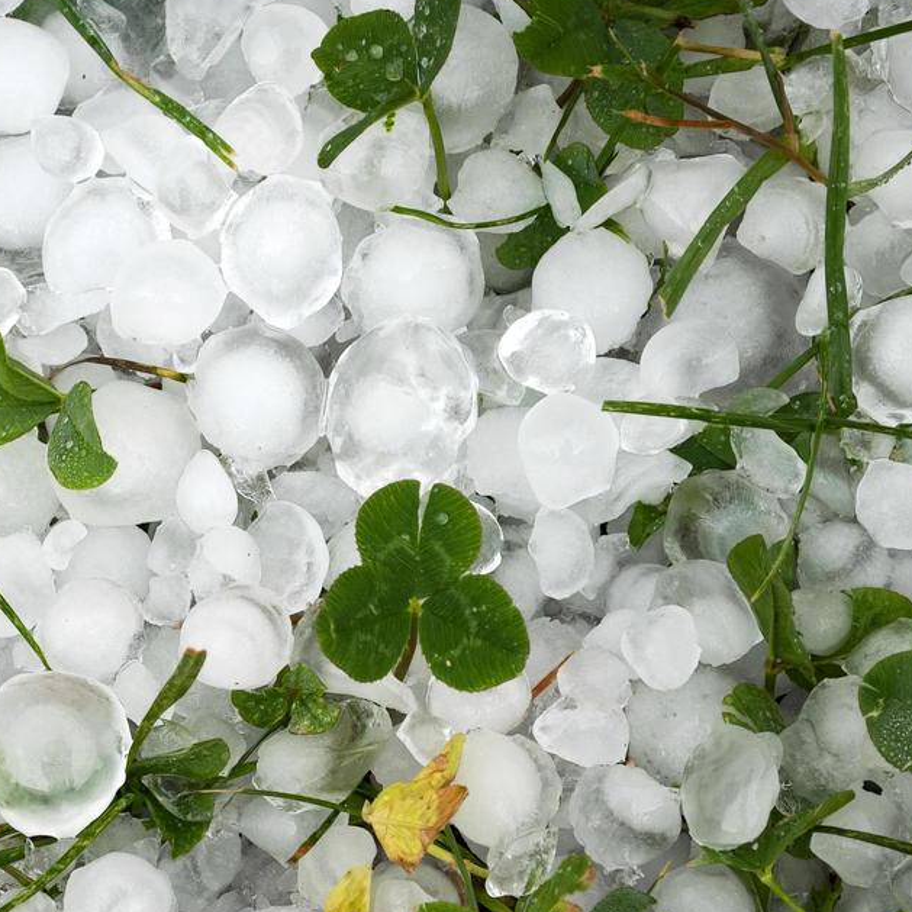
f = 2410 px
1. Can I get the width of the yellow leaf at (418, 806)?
~8 millimeters
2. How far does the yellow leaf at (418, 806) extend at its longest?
~17 millimeters
